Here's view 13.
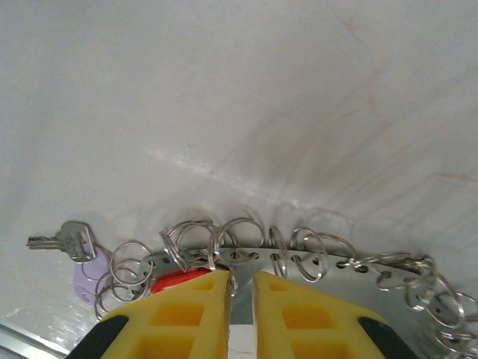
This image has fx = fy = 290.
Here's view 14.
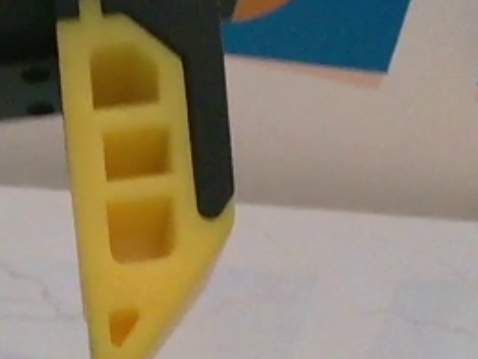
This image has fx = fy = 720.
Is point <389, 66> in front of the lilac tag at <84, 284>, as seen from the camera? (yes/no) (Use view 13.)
Yes
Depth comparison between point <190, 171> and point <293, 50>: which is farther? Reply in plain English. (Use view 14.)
Point <293, 50> is the farther one.
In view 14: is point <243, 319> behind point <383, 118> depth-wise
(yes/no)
No
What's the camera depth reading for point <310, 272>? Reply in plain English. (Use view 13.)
Around 128 mm.
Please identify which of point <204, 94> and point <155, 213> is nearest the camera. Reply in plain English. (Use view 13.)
It's point <204, 94>.
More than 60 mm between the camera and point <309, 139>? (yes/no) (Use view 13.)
Yes
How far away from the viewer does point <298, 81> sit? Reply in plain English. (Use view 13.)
That's 104 mm.
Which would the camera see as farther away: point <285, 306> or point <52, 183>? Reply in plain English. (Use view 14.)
Probably point <52, 183>.
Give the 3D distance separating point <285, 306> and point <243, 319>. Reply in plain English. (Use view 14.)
Looks like 45 mm.
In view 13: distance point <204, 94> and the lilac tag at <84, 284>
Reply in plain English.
~145 mm
